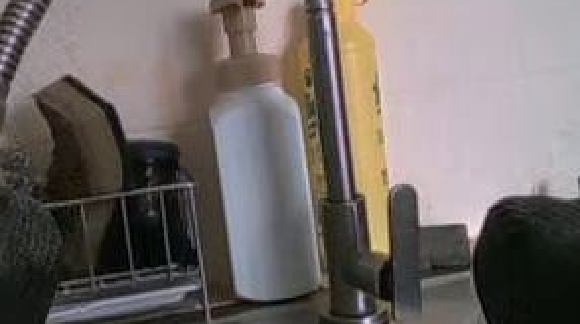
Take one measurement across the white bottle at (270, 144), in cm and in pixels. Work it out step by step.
Real span ≈ 5.3 cm
Edges: (215, 153), (303, 140)
Span in pixels = sqrt((303 - 215)^2 + (153 - 140)^2) = 89 px
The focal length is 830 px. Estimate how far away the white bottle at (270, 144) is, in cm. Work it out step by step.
Depth = focal length * real span / span in pixels = 830 * 5.3 / 89 = 49.4 cm
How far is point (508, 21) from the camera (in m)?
0.581
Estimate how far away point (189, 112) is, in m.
0.541
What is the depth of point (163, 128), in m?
0.541
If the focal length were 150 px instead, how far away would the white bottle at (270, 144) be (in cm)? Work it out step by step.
Depth = focal length * real span / span in pixels = 150 * 5.3 / 89 = 8.9 cm
